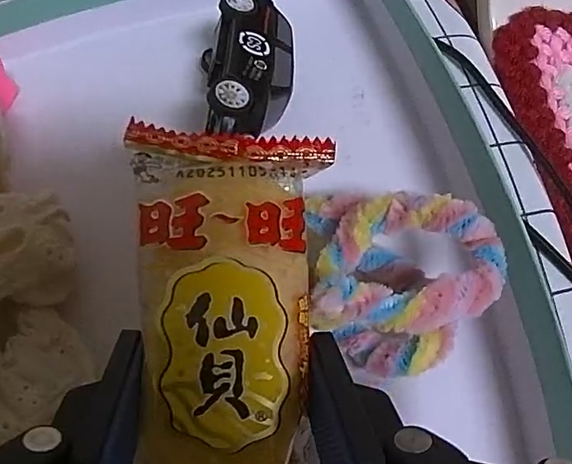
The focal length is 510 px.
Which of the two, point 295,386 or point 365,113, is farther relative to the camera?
point 365,113

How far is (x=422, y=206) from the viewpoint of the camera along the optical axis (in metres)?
0.13

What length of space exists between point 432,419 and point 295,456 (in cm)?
4.5

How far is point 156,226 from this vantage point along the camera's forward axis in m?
0.12

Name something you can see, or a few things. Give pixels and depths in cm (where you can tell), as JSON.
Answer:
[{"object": "black toy car", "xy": [248, 60], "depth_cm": 15.0}, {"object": "yellow snack packet", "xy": [224, 323], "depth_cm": 10.7}, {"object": "pastel twisted ring", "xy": [408, 281]}]

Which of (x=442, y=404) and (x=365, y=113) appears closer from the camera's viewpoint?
(x=442, y=404)

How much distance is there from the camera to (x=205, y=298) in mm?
109

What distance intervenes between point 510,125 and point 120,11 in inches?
6.63

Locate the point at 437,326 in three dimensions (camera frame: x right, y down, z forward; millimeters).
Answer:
(36, 23, 116)

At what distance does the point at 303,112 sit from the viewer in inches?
7.03

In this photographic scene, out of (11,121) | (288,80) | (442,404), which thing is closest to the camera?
(442,404)

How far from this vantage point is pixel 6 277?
0.11 meters

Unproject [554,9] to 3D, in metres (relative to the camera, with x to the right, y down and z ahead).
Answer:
(0.130, -0.102, 0.199)

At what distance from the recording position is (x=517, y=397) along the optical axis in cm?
12.8

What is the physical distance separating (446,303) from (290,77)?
8.9cm

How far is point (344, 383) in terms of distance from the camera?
100 millimetres

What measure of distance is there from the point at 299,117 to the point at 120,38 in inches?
3.56

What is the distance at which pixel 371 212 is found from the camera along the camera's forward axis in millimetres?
130
